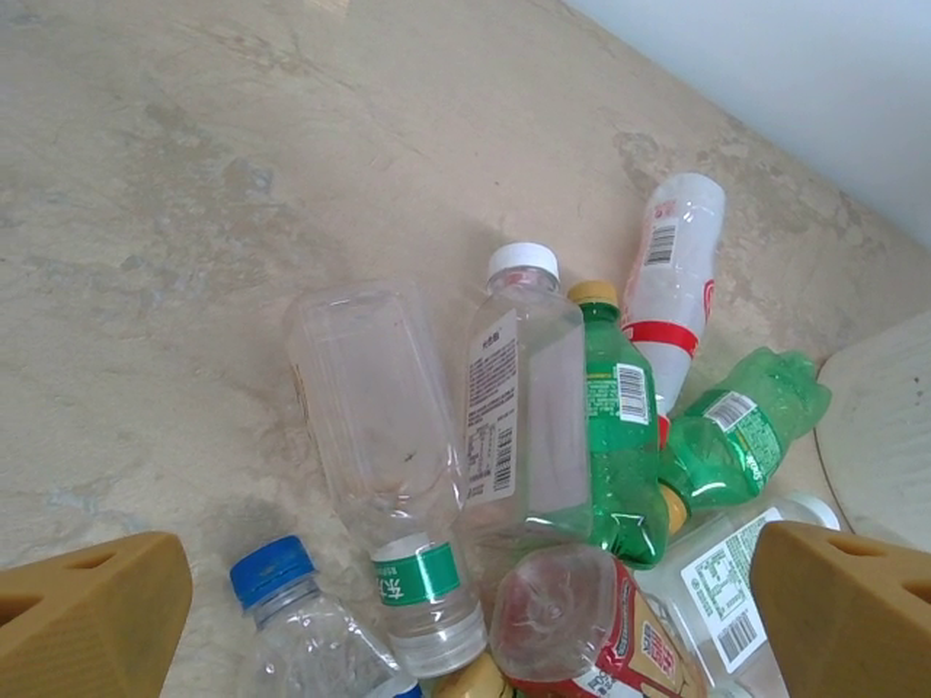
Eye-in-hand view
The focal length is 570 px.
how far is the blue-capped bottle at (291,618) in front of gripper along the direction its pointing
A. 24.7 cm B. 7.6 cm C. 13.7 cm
B
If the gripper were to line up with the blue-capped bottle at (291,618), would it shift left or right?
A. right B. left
B
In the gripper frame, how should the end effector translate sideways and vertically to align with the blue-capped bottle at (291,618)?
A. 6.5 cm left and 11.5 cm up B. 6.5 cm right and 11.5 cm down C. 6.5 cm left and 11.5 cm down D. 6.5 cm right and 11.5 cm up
C
